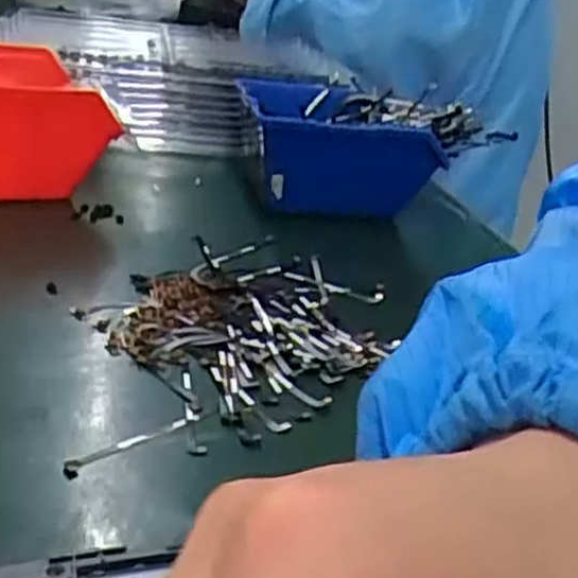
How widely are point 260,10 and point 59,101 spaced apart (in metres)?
0.432

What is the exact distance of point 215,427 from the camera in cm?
29.0

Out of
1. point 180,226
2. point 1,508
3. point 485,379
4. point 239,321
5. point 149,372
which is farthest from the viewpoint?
point 180,226

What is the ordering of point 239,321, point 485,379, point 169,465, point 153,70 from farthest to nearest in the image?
point 153,70 > point 239,321 > point 169,465 > point 485,379

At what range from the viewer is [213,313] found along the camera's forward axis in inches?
14.47

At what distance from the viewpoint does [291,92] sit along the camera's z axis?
1.807 feet

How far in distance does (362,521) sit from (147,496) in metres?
0.146

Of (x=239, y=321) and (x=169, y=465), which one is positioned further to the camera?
(x=239, y=321)

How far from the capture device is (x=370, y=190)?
19.30 inches

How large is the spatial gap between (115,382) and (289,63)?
48.4 cm

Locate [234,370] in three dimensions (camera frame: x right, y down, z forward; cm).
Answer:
(-2.1, 3.2, 32.8)

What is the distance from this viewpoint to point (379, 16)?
2.429 ft

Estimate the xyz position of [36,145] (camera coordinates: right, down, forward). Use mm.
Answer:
(-137, -78, 451)

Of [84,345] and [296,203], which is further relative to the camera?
[296,203]

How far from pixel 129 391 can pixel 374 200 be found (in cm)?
23.9

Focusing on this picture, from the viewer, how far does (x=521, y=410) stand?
17.5 cm

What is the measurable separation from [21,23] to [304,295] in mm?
416

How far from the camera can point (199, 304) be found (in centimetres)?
37.2

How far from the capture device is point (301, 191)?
1.598 feet

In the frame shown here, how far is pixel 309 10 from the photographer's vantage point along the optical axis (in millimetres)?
757

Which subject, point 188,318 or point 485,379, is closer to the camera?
point 485,379

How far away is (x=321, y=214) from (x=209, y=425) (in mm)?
232

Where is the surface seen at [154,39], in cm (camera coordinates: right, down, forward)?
(-10.8, -19.9, 66.0)
